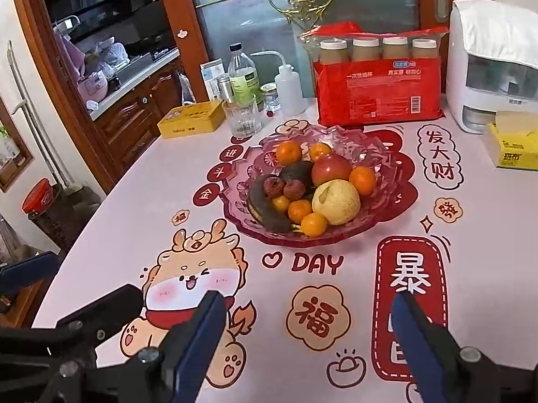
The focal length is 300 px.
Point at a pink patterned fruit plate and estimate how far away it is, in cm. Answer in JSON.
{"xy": [354, 145], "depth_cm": 50.3}
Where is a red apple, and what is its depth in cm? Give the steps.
Location: (332, 166)
Endpoints: (311, 171), (351, 164)
Span in the image = sqrt((351 - 311)^2 + (171 - 164)^2) = 41 px
Physical span ≈ 6.3 cm
Depth = focal length * physical span / span in the image = 300 * 6.3 / 41 = 46.1 cm
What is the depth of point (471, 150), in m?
0.538
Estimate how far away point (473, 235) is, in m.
0.399
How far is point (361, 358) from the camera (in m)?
0.310
